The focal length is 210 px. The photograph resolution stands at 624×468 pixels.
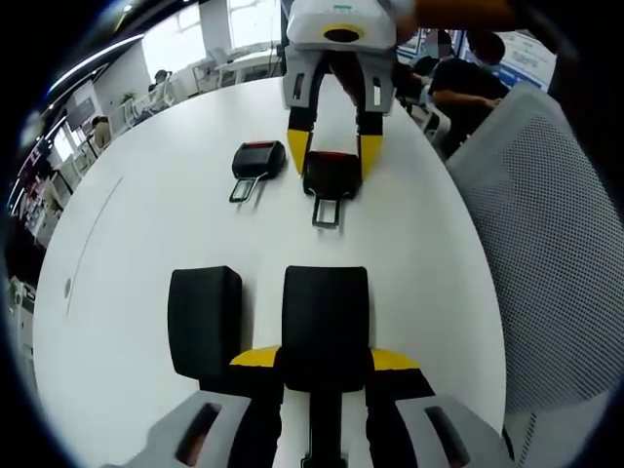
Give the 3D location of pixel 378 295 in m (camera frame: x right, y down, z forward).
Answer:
(0.045, 0.037, 0.151)

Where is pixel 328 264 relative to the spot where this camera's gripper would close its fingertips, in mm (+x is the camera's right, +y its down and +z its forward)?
(3, -45, 49)

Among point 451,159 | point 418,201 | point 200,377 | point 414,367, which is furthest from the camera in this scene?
point 451,159

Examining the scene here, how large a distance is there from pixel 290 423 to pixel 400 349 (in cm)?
9.7

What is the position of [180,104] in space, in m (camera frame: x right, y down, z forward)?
(-0.465, -0.476, 0.443)

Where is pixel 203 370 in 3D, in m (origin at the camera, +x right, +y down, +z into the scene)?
(-0.078, 0.081, 0.103)

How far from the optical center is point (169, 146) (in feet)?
0.924

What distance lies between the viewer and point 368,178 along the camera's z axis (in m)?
0.211

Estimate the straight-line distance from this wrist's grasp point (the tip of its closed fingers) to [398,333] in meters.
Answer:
0.058

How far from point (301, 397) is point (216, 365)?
0.200 feet

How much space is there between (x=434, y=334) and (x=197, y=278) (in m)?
0.182

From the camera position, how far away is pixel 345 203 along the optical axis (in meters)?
0.194

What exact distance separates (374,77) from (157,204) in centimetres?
28.9

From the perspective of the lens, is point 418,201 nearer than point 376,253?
No

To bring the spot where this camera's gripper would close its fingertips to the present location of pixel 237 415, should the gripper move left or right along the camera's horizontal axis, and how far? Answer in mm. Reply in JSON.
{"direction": "left", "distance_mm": 30}

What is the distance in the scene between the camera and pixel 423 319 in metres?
0.141

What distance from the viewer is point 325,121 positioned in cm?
28.0

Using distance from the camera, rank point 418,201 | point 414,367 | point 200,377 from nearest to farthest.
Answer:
1. point 414,367
2. point 200,377
3. point 418,201

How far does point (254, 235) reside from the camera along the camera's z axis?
0.178 meters

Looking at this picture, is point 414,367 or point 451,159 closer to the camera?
point 414,367

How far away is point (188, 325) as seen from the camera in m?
0.112

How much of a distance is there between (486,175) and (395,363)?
22.8cm

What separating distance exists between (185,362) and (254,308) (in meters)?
0.069

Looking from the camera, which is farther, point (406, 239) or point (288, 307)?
point (406, 239)

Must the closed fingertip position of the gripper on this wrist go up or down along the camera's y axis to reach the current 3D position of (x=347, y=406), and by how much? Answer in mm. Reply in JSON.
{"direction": "down", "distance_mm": 51}

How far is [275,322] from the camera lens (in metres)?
0.142

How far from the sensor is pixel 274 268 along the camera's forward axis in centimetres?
16.3
